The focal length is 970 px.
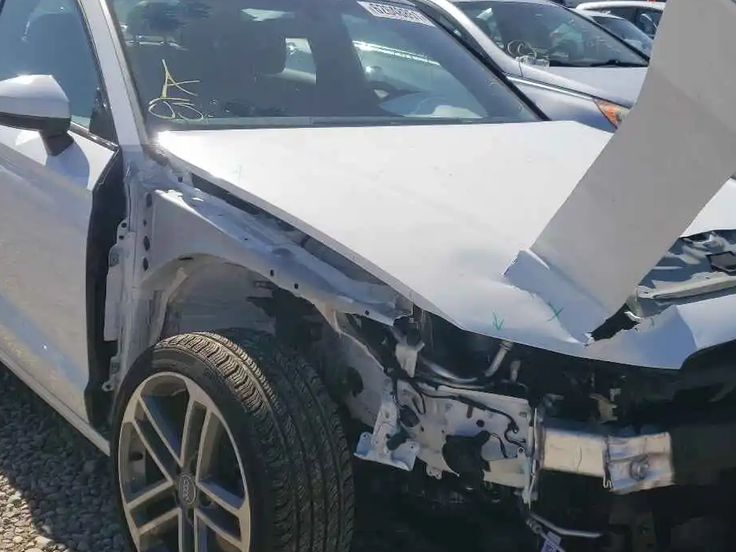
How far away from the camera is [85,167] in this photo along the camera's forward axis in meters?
2.73

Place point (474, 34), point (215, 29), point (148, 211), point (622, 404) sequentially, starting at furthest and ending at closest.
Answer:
point (474, 34), point (215, 29), point (148, 211), point (622, 404)

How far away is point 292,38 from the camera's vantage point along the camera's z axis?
11.0 feet

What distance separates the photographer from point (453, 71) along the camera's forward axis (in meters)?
3.62

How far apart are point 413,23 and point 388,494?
2.10 m

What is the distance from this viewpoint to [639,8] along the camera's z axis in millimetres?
13750

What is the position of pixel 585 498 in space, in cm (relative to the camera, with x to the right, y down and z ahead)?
(46, 47, 206)

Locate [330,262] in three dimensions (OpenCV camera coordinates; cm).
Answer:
(-9, -3, 223)

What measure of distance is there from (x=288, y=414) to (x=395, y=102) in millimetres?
1474

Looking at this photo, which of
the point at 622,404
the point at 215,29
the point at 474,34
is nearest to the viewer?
the point at 622,404

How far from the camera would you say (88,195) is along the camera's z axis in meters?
2.67

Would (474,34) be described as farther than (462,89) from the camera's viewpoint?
Yes

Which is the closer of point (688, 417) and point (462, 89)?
point (688, 417)

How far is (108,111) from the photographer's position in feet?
9.22

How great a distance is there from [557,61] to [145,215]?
509 cm

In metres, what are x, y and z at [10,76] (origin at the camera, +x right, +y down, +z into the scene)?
(-1.25, -0.70, 3.41)

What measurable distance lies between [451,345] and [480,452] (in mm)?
251

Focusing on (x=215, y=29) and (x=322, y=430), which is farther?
(x=215, y=29)

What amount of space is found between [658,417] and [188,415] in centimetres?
110

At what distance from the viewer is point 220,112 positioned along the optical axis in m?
2.90

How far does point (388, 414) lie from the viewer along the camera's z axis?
213 cm

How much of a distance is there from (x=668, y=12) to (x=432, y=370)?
34.1 inches

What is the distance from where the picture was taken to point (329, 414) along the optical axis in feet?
7.23
